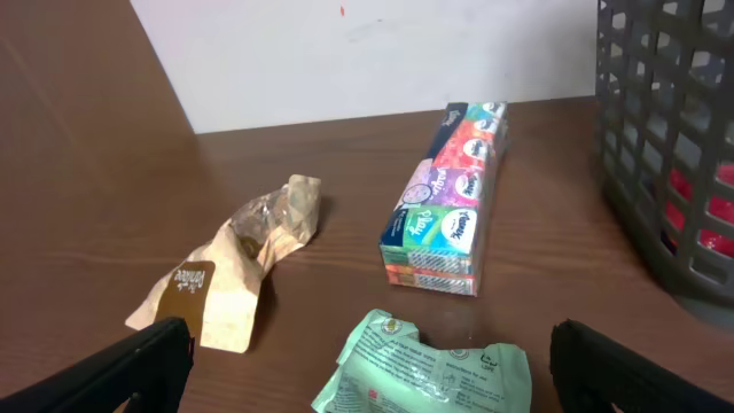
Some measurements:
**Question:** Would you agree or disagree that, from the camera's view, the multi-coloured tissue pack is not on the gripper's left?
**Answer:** agree

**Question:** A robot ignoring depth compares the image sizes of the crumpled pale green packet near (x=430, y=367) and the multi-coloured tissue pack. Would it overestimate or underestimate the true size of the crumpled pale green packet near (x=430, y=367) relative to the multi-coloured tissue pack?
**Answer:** overestimate

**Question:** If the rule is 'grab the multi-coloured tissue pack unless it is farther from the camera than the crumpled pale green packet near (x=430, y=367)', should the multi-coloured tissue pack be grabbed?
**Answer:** no

